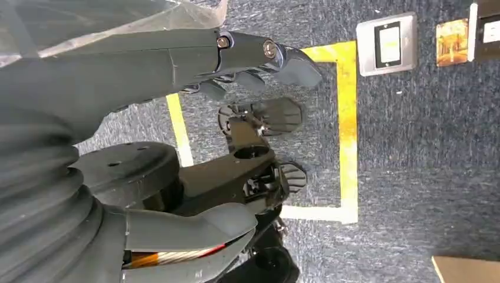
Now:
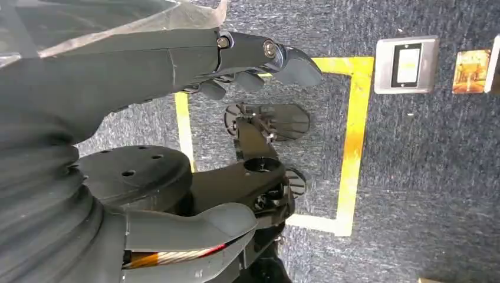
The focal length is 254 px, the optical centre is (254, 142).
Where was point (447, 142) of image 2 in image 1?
[440, 115]
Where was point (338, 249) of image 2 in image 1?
[347, 237]
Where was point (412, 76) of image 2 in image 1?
[395, 55]
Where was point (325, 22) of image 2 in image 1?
[304, 14]
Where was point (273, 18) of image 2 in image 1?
[253, 17]
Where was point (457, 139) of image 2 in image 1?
[448, 111]
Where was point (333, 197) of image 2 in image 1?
[335, 185]
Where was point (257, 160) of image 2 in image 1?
[248, 150]
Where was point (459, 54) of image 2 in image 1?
[438, 27]
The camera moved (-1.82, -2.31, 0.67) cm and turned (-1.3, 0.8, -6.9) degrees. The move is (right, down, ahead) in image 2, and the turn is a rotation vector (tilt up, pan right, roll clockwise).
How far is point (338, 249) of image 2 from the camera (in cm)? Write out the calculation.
Same point in image 1: (347, 237)
Lens distortion: small
With the camera's turn undone = (347, 237) rotated by (1.3, -0.8, 6.9) degrees = (331, 240)
Shift in y = 240 − 249 = -9 px, too small to triangulate
Depth by eye ≈ 72.9 cm
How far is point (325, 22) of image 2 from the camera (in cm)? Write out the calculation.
Same point in image 1: (304, 14)
Lens distortion: small
With the camera's turn undone = (304, 14) rotated by (1.3, -0.8, 6.9) degrees = (316, 14)
Shift in x = 316 − 325 = -9 px, too small to triangulate
Depth by eye ≈ 56.0 cm
